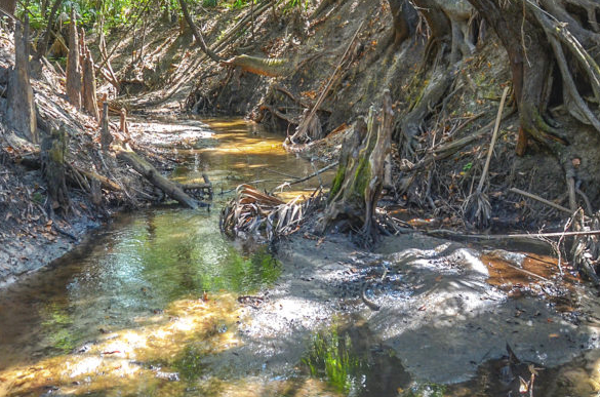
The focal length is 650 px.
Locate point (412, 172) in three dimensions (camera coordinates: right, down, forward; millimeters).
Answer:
(1314, -318, 7879)

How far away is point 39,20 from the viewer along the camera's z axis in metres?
11.0

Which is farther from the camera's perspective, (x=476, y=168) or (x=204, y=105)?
(x=204, y=105)

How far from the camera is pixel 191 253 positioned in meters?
6.18

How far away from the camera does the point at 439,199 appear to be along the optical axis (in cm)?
756

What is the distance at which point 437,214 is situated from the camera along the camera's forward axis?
729cm

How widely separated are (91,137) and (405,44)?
17.5 feet

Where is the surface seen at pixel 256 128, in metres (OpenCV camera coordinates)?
(-0.98, -1.57, 14.40)

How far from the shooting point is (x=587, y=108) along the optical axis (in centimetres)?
663

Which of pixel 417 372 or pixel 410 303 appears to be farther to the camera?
pixel 410 303

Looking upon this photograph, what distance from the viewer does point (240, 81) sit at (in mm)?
16569

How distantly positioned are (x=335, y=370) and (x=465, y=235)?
2488 millimetres

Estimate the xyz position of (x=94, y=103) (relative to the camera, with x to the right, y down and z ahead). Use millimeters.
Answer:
(-3122, -1444, 9466)

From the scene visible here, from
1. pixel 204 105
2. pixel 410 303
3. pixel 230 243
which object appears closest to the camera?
pixel 410 303

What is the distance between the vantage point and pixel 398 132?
884cm

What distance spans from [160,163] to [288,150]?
2826 millimetres

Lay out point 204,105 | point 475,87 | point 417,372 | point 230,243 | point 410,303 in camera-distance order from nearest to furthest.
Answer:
point 417,372 < point 410,303 < point 230,243 < point 475,87 < point 204,105

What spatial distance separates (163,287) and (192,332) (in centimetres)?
92

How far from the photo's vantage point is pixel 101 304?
5009mm

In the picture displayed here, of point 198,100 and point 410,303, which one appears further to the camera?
point 198,100

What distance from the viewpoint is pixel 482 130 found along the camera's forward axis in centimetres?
769

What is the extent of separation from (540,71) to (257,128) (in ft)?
26.7

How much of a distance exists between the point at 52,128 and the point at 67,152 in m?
0.68
